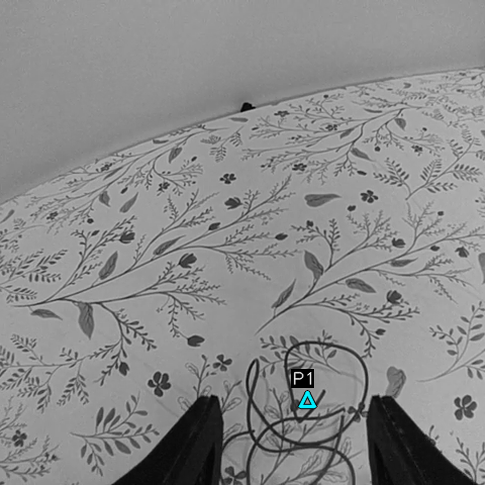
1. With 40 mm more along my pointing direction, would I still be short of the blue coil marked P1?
Yes.
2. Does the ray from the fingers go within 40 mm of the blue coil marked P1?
No.
